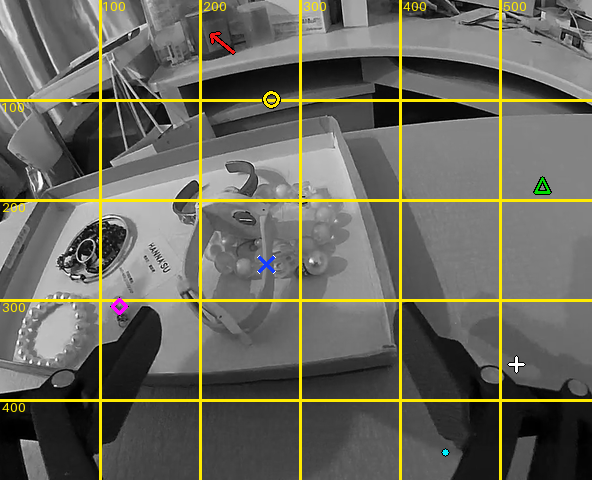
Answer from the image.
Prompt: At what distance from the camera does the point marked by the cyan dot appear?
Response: approximately 115 mm

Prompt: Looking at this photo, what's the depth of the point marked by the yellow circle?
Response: approximately 579 mm

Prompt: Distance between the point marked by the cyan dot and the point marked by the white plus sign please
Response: approximately 56 mm

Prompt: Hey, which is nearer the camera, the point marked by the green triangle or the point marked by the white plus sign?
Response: the point marked by the white plus sign

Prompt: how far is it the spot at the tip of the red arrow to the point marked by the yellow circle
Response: approximately 166 mm

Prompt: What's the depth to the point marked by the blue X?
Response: approximately 175 mm

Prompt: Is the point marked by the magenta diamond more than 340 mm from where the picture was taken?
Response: no

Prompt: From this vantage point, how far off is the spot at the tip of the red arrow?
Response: approximately 495 mm

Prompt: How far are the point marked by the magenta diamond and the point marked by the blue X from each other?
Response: approximately 101 mm

